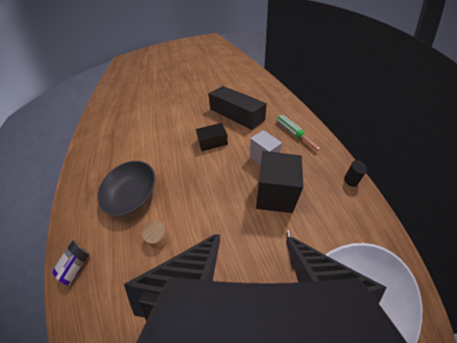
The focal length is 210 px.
Q: in my own camera frame should I move up or down so I'm pointing straight at the battery at pixel (70,262)
A: Down.
Q: Does reaching the block at pixel (264,144) mean moving the hand left or right?
A: Right.
Q: What lateral offset separates the cylinder at pixel (355,173) from the gripper's fingertips? No need to be exact.
A: 167 millimeters to the right.
Q: Exercise: find the lateral displacement from the fingertips to the screwdriver at pixel (294,130). No need to be exact.
A: 89 millimeters to the right.
Q: Quick one: is the block at pixel (211,136) leftward of the tool tip? True or false?
A: True.
Q: Operator question: how far should I jog the arm left/right and up/down to center on the block at pixel (279,182)? No need to be exact.
A: 36 millimeters to the right, then 17 millimeters up.
Q: Check whether the spot at (369,213) sits less than 500 millimeters away from the jaw tips. True or false?
A: True.
